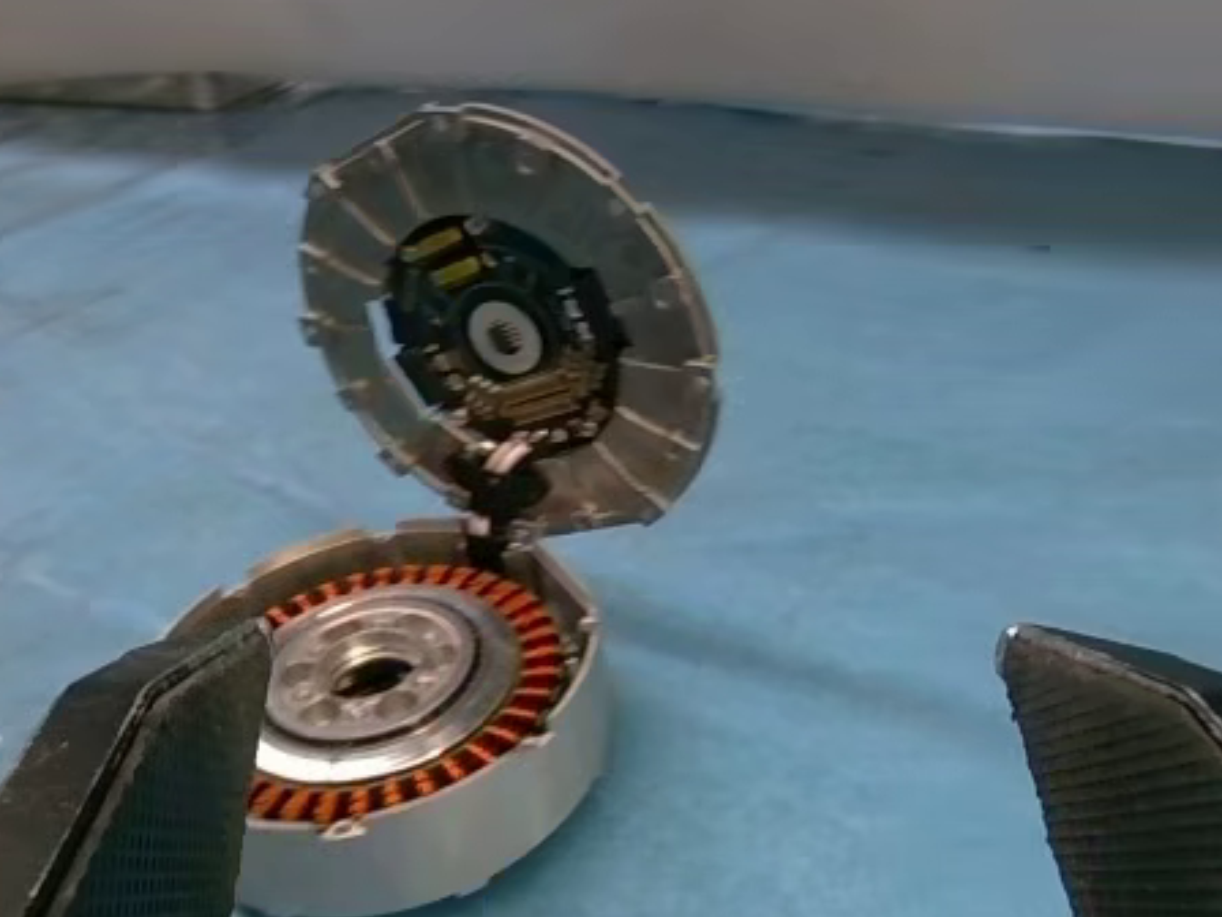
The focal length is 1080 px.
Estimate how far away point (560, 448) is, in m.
0.224
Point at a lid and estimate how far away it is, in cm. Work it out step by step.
Position in the image: (505, 317)
Endpoints: (391, 128), (629, 520)
Span in pixels = √((629 − 391)² + (520 − 128)²) = 459 px
Real span ≈ 9.0 cm
Distance = focal length × real span ÷ span in pixels = 1080 × 9.0 ÷ 459 = 21.2 cm
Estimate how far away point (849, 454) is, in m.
0.318
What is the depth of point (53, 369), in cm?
48.9
